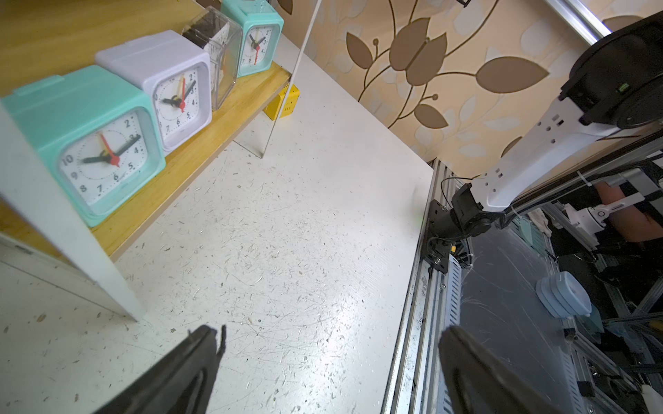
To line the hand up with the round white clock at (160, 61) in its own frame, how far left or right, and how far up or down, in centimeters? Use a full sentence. In the gripper frame, pointing the fingers straight at the round white clock at (160, 61) calls for a shift of 10.5 centimeters left and 9.9 centimeters up.
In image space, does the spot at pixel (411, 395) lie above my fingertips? No.
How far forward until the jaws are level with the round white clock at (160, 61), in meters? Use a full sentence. Ignoring sideways offset, the round white clock at (160, 61) is ahead of the fingertips along the tool axis by 0.103 meters.
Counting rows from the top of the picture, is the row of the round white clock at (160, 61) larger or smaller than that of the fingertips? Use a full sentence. The row number is smaller for the round white clock at (160, 61).
